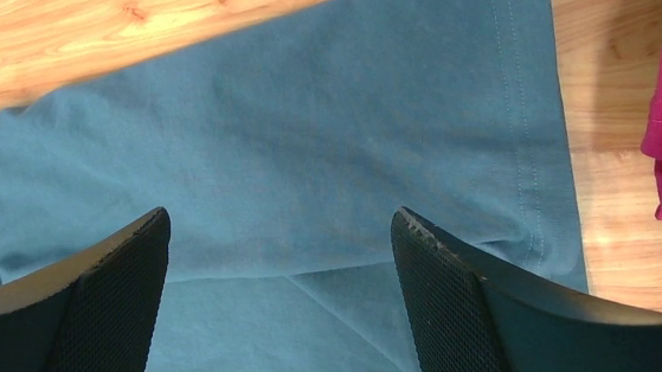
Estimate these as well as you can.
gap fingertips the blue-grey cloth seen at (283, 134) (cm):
10
